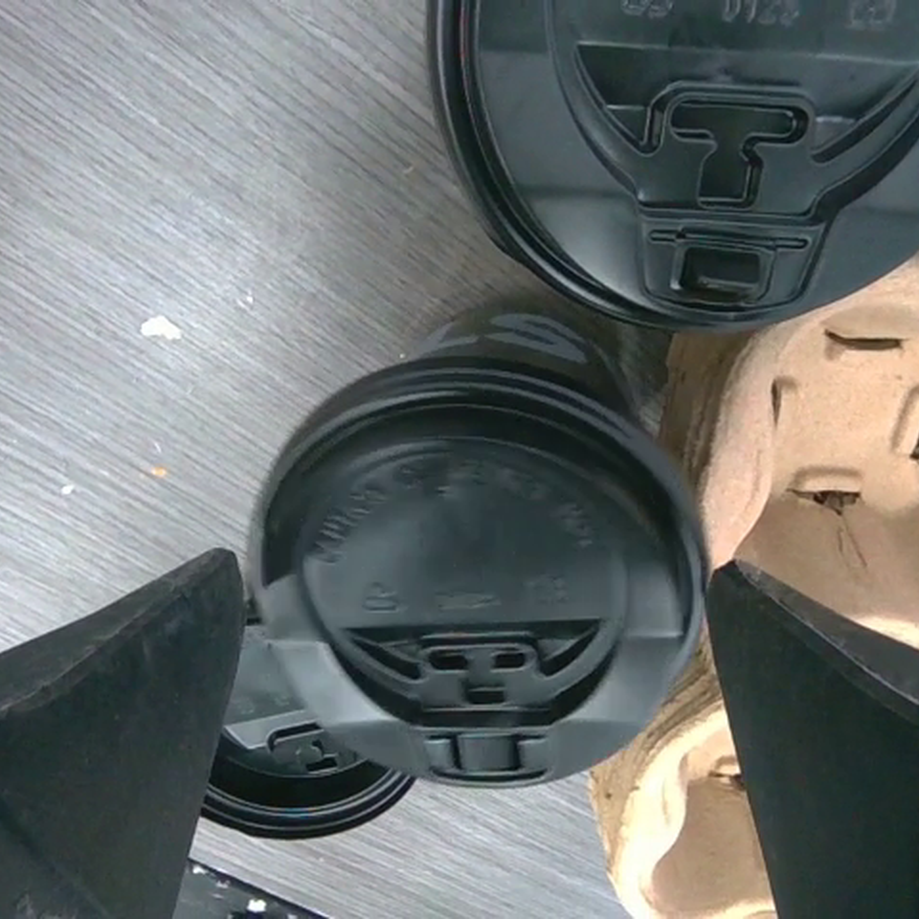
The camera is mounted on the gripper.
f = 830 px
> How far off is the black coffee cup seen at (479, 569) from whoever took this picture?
0.135 m
